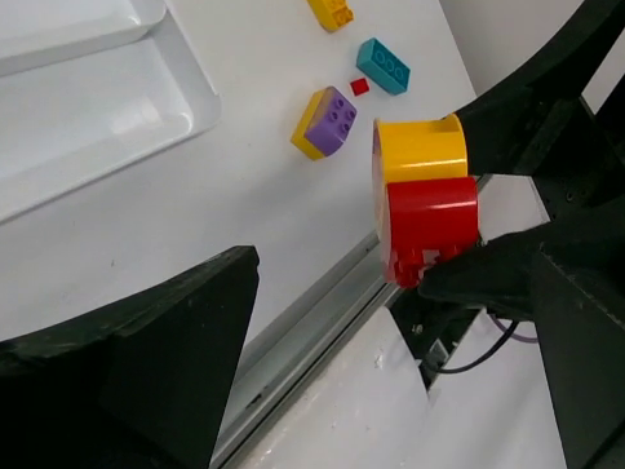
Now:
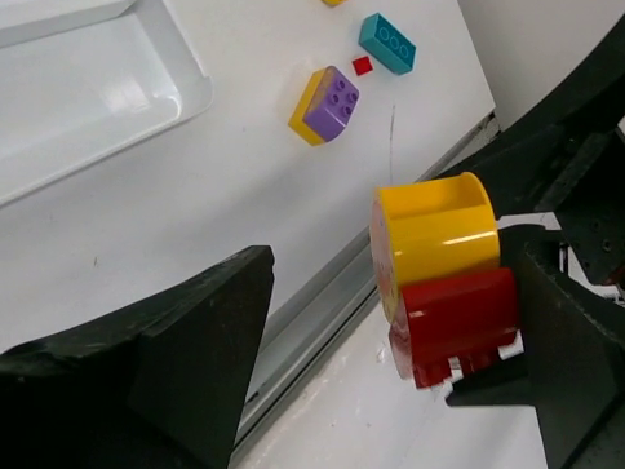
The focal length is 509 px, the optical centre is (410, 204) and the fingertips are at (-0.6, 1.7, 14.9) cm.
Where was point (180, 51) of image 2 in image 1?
[193, 72]
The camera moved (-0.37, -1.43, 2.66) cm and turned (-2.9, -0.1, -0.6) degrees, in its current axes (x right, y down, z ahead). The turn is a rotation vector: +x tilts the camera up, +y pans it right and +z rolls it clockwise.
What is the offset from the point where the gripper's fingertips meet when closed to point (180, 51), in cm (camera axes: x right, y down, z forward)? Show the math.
Same point in image 1: (193, 72)
Lens distortion: small
Without the rotation = (193, 72) rotated by (2.9, 0.1, 0.6) degrees = (192, 42)
Disparity in x = 192 - 180 = 12 px
Pixels from centre = 192 - 410 = -218 px
Depth = (focal length × move right - pixels from centre × move ahead) / disparity = (509 × (-0.37) - (-218) × 2.66) / 12 = (-188.33 - (-579.88)) / 12 = 391.55 / 12 = 32.6 cm
Right of the camera ≈ -15.0 cm
Down from the camera ≈ -10.0 cm
Offset = (right, down, depth) - fingertips = (-15.0, -10.0, 32.6) - (-0.6, 1.7, 14.9) = (-14.4, -11.7, 17.7) cm
Is that point where the fingertips would close? no
